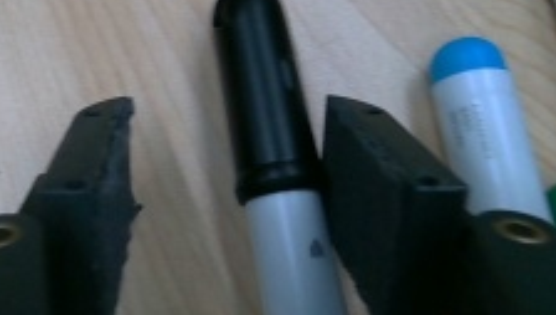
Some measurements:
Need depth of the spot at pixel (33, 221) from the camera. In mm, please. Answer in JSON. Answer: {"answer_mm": 63}
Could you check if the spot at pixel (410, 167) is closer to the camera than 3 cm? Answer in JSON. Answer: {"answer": false}
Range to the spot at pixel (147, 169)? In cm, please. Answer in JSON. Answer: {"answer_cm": 11.0}
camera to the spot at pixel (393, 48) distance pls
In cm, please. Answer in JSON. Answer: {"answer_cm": 12.8}
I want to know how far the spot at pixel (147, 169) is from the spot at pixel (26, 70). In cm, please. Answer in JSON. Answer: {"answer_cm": 3.6}
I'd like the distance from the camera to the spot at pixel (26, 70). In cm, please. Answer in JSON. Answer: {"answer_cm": 11.1}
